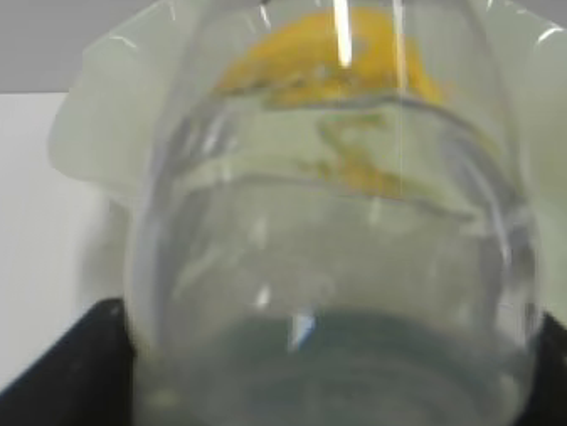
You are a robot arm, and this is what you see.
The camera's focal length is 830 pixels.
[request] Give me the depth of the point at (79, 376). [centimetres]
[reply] Estimated at 9.7 centimetres.
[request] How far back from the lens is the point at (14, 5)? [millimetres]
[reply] Maybe 323 millimetres.
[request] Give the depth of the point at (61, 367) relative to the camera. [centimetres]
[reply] Roughly 9.8 centimetres.
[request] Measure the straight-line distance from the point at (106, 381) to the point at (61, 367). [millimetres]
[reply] Approximately 6 millimetres.
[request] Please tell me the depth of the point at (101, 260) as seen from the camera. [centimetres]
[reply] The point at (101, 260) sits about 27.1 centimetres away.
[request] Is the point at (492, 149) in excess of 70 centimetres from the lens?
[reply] No.
